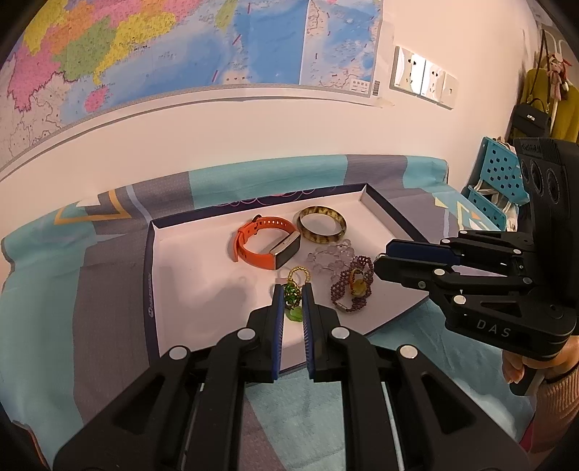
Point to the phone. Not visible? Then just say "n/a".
n/a

Is the point at column 426, row 109 less than 60 cm from the camera? Answer yes or no.
yes

Is a shallow white tray in the frame? Answer yes or no.
yes

Does the photo show a purple beaded watch? Answer yes or no.
yes

Point to a green charm. Not visible? Then just say "n/a".
column 291, row 295

What's the depth to the point at column 159, row 96, in centimetres?
19.7 cm

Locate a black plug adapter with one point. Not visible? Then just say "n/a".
n/a

